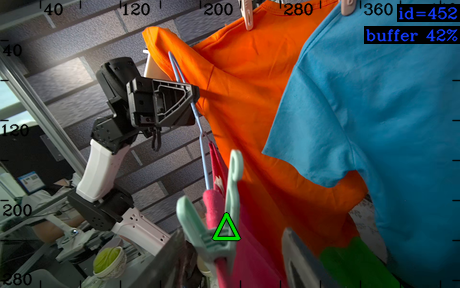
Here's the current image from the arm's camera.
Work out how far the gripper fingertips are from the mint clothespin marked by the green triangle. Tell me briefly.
Close to 0.9 cm.
